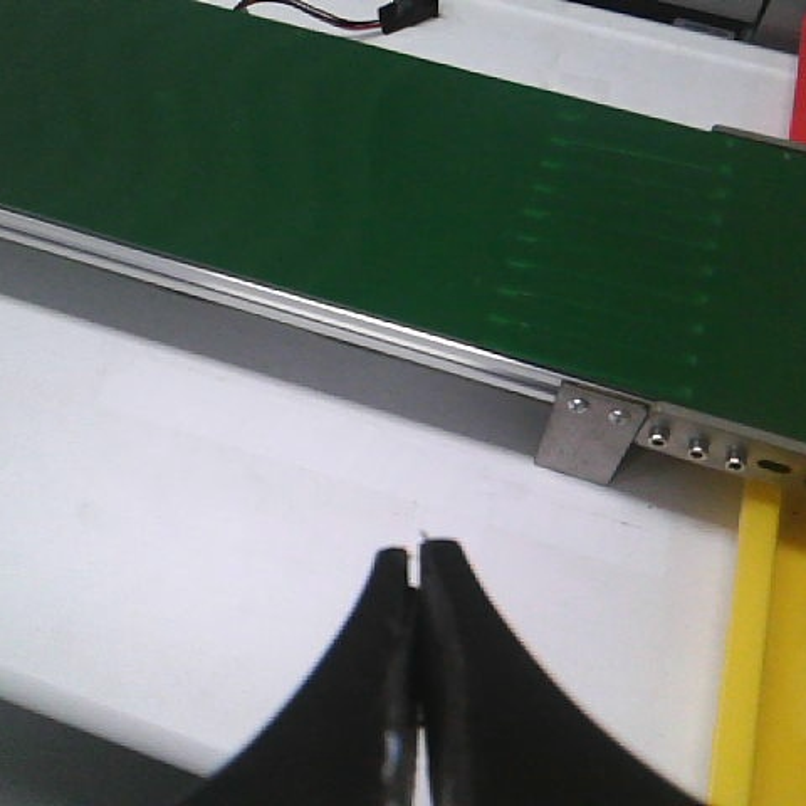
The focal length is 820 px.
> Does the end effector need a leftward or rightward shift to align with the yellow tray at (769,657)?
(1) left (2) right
2
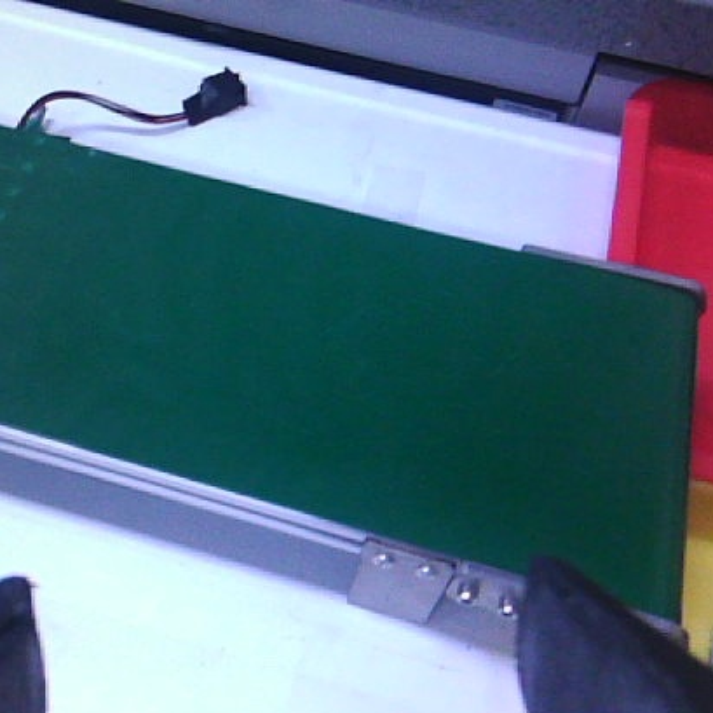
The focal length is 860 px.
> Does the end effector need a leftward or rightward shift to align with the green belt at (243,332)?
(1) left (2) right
1
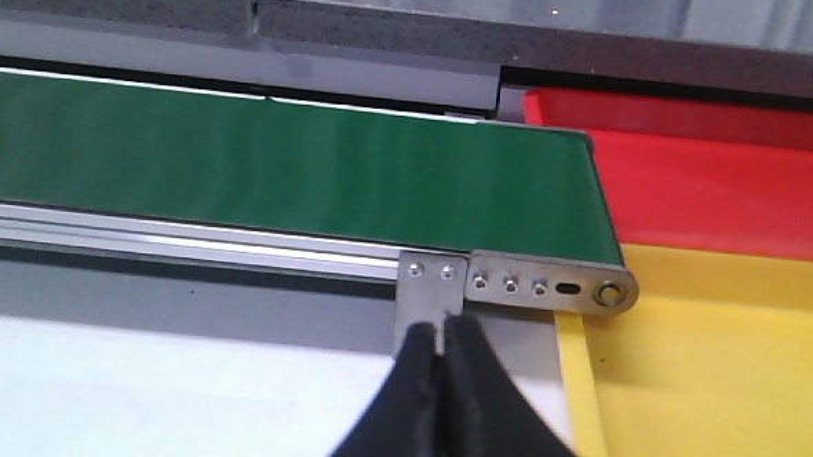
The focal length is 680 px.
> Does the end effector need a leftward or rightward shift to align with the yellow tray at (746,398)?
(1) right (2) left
1
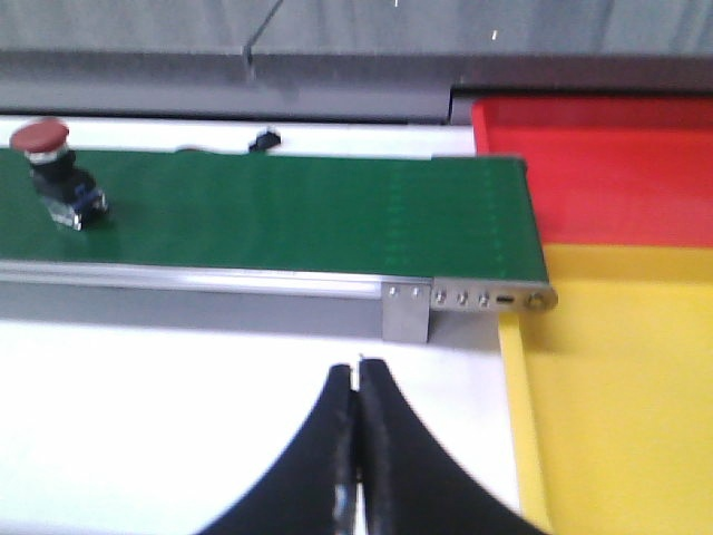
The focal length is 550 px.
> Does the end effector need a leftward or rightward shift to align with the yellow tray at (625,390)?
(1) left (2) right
2
